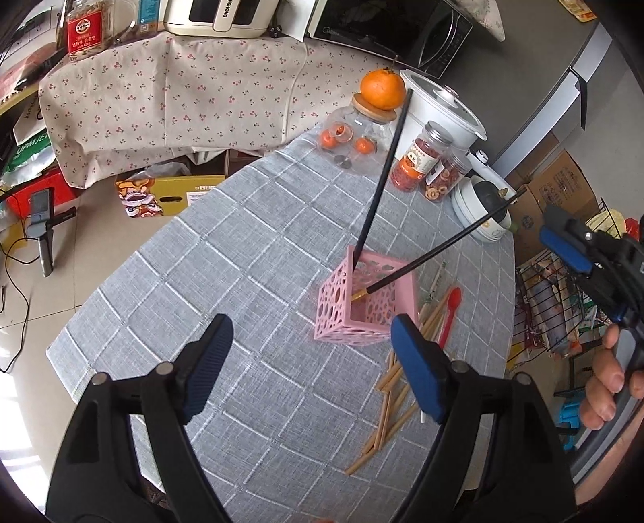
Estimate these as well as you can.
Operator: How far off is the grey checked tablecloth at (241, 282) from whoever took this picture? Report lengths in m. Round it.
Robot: 0.28
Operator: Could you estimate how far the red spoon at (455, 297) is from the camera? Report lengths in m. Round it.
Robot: 0.37
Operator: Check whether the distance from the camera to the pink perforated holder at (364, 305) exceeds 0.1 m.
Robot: yes
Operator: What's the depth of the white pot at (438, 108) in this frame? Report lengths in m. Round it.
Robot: 0.36
